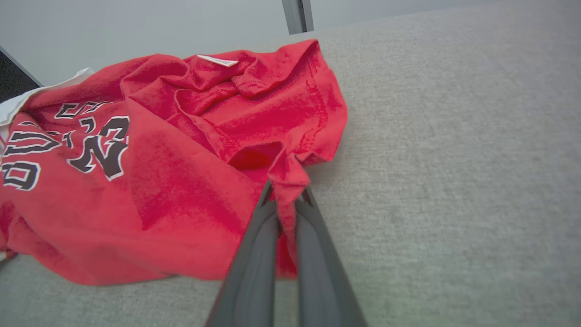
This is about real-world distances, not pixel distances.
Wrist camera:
1. What is the direct line distance between the spot at pixel [58, 296] and the spot at pixel [496, 230]?
~22.4 cm.
2. What's the straight distance from the spot at pixel [254, 98] over to the spot at pixel [90, 235]?
~13.4 cm.
3. depth of the spot at pixel [254, 98]
~17.8 cm.
4. What's the straight distance from the spot at pixel [419, 133] over to the spot at pixel [455, 111]?
~3.1 cm.
5. Along the camera's optical axis, how much farther is the spot at pixel [77, 57] than the spot at pixel [58, 296]?
~56.5 cm.
6. Tell me: the spot at pixel [90, 235] or the spot at pixel [455, 111], which is nearer the camera?
The spot at pixel [90, 235].
7. How far away from the viewer does the spot at pixel [496, 230] sit?
~9.0 cm.
